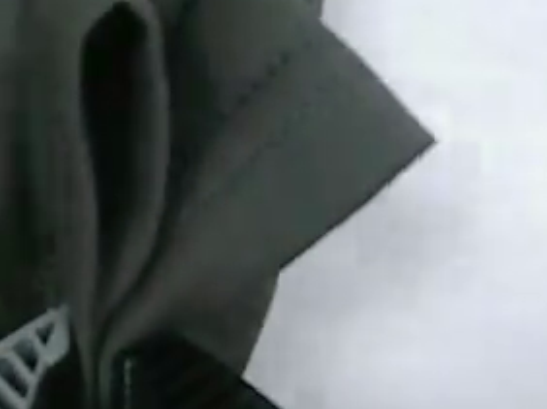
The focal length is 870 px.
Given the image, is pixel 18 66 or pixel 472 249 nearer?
pixel 18 66

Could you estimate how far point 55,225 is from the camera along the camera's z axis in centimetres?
13.4

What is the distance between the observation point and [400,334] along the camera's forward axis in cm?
16.9

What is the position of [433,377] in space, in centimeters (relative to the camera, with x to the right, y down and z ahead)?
(3.0, 3.2, 17.3)

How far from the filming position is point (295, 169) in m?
0.126

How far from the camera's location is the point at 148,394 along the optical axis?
0.113 metres

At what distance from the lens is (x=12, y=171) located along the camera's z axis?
0.435ft

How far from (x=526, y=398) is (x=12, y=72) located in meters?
0.113

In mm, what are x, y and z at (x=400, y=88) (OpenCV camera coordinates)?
(21, -20, 153)

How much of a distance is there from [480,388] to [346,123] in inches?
2.85

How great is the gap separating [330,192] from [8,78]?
5.2cm

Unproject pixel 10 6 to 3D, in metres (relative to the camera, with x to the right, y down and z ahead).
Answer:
(-0.040, -0.030, 0.128)

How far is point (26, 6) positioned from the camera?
129 millimetres

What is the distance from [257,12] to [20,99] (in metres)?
0.039

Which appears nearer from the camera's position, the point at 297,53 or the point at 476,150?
the point at 297,53

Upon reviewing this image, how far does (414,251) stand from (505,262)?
16 mm

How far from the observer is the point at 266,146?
12.5 cm

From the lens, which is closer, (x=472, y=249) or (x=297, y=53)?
(x=297, y=53)

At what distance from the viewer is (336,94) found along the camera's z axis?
0.125 meters

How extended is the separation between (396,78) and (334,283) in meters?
0.039

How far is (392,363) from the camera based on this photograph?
0.562 ft
